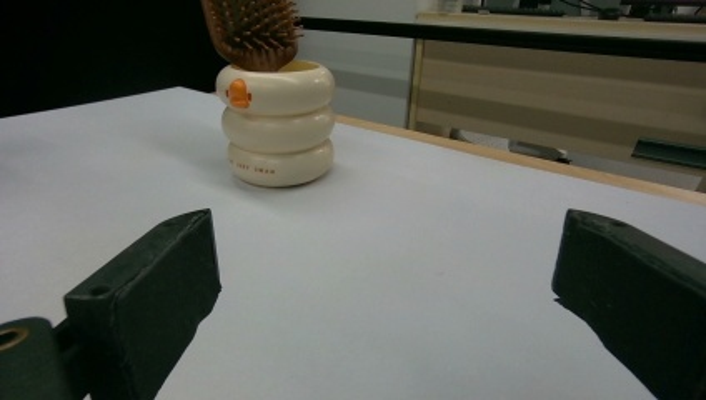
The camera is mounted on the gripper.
<question>Okay, the spot at [686, 110] versus the spot at [300, 84]: which one's closer to the camera?</question>
<answer>the spot at [300, 84]</answer>
<question>Roughly how far is the spot at [571, 295] from the spot at [686, 110] in the actual scene? Roughly is fine.</question>
<answer>1395 mm</answer>
<question>Which of these is closer to the viewer: the spot at [488, 279] or the spot at [645, 260]?</question>
<answer>the spot at [645, 260]</answer>
<question>The spot at [377, 284] to the spot at [472, 282], how far? Roughly is fine.</question>
<answer>60 mm</answer>
<question>what is distance of the spot at [571, 295] to the camera
Roughly is fine.</question>
<answer>87 mm</answer>
<question>From where this photo was taken, how far away is the spot at [472, 282]? Roughly is fine.</question>
<answer>226 mm</answer>
